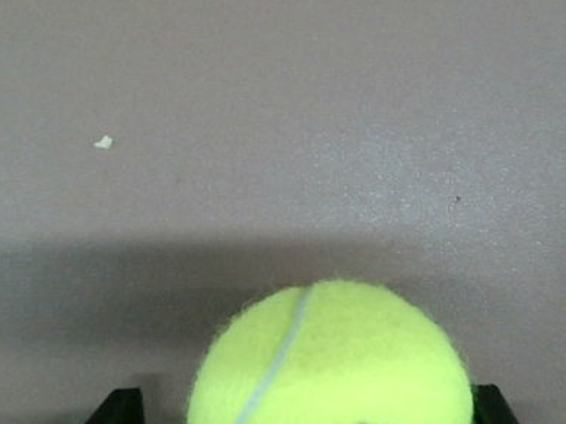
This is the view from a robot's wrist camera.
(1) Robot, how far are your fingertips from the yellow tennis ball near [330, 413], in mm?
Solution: around 60 millimeters
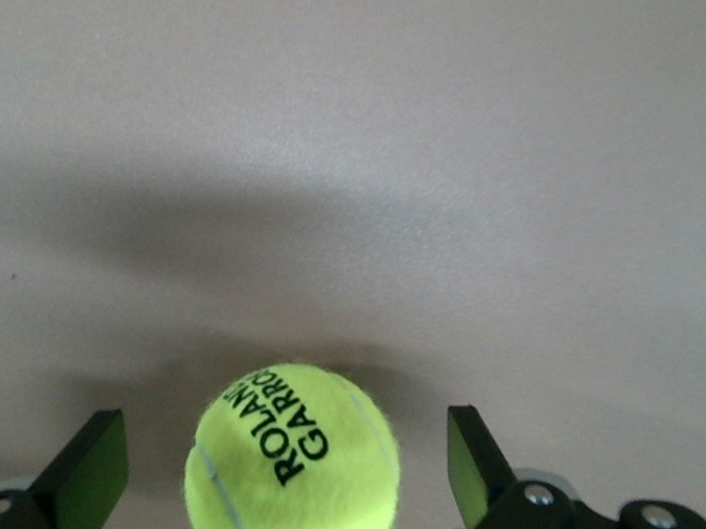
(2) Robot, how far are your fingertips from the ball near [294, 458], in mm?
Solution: around 16 millimeters
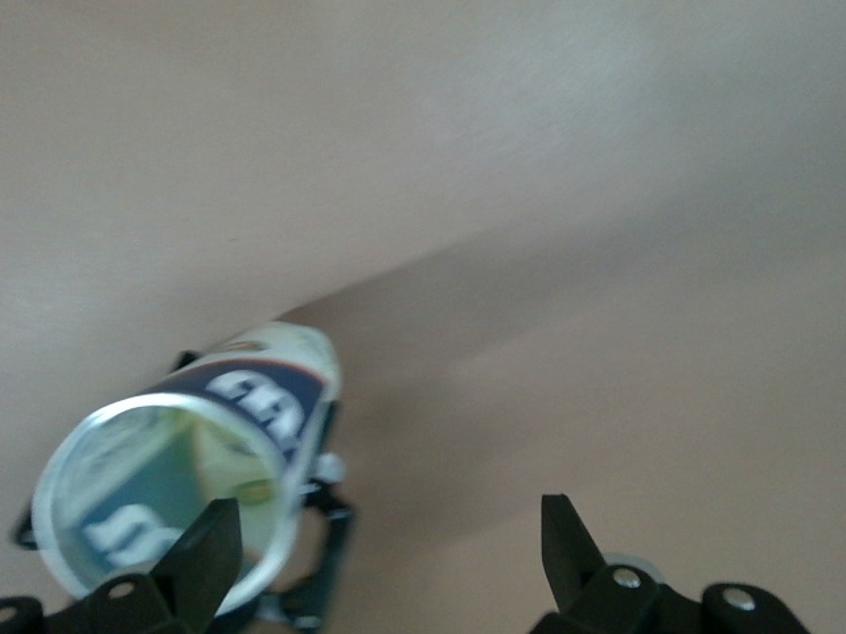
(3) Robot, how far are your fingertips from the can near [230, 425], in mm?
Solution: around 59 millimeters
